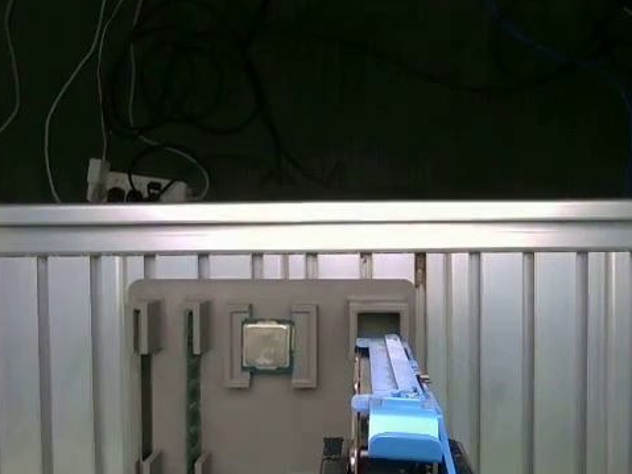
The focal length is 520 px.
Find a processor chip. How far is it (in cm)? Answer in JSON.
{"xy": [267, 338], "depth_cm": 36.3}
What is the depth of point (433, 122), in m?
1.201
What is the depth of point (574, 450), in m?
0.388
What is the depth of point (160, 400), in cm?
37.6
